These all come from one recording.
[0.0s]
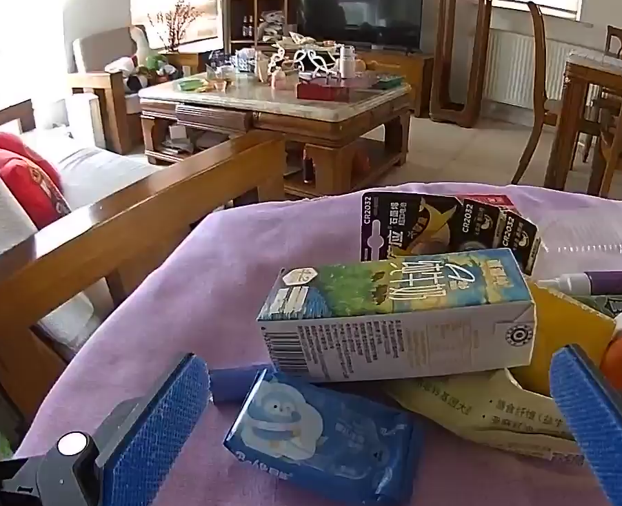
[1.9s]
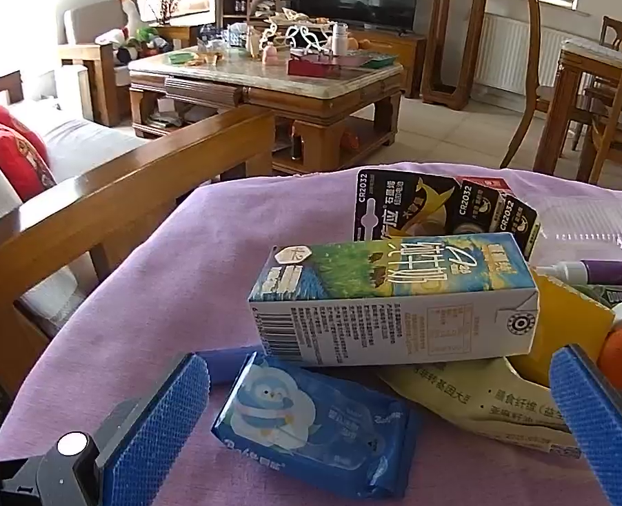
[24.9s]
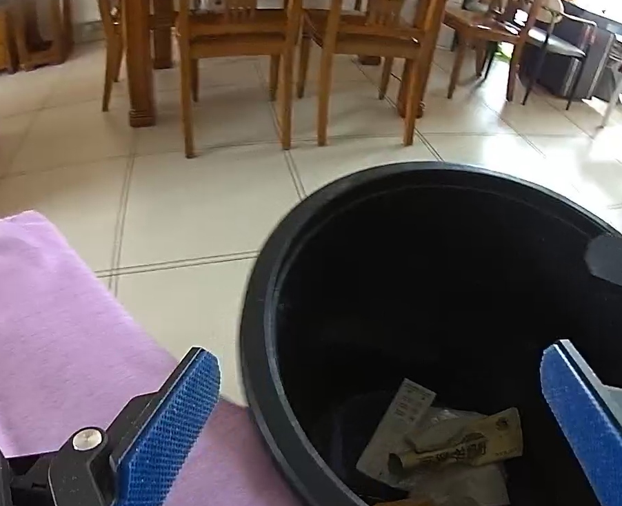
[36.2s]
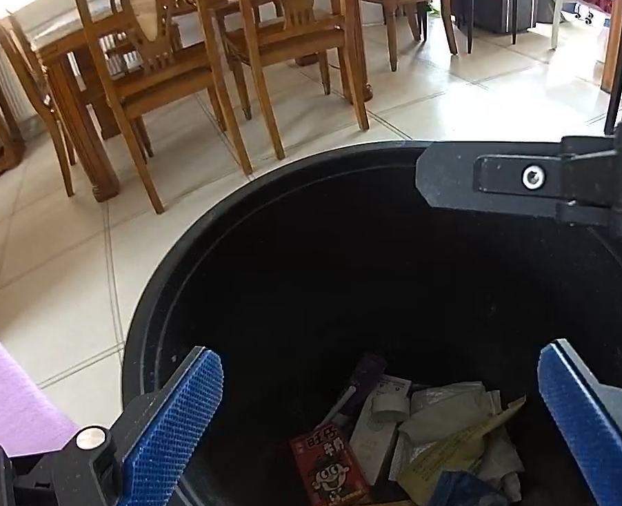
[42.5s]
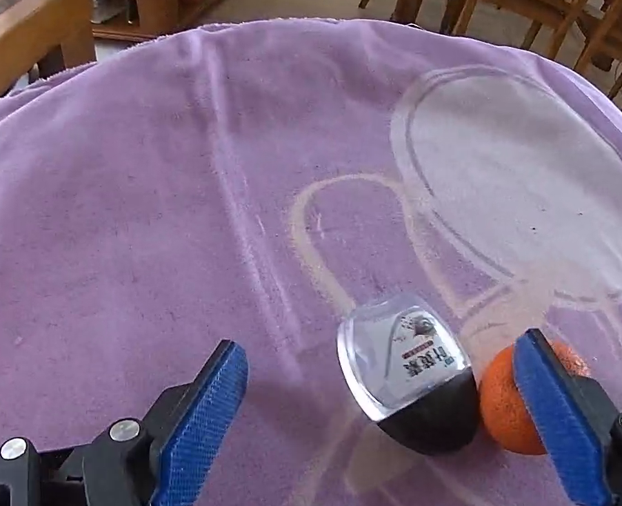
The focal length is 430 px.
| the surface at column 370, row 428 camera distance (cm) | 11.9 |
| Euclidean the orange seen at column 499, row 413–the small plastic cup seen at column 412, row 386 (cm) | 2.6 |
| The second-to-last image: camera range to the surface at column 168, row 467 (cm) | 8.3 |
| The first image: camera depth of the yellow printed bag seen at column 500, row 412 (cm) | 15.5 |
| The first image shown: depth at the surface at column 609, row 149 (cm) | 134.6 |
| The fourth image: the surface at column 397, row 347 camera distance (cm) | 38.0 |
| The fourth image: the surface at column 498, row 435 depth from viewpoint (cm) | 31.1 |
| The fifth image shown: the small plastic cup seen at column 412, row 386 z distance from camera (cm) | 10.8 |
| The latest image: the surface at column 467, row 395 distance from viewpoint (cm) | 10.9 |
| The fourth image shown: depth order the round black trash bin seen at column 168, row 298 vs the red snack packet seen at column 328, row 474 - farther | red snack packet |
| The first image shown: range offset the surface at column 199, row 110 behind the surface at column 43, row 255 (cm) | 129.7 |
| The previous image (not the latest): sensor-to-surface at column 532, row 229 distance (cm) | 23.6 |
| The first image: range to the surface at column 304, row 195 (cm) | 181.2 |
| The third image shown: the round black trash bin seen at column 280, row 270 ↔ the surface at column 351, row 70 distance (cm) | 229.0 |
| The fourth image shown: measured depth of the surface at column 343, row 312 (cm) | 34.1 |
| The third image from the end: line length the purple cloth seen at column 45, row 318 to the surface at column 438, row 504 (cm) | 33.9 |
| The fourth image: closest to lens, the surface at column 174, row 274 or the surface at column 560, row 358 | surface at column 560, row 358 |
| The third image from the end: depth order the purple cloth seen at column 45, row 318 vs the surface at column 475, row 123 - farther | surface at column 475, row 123 |
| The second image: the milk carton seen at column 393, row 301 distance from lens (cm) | 15.6 |
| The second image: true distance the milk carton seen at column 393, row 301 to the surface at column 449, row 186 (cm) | 11.5 |
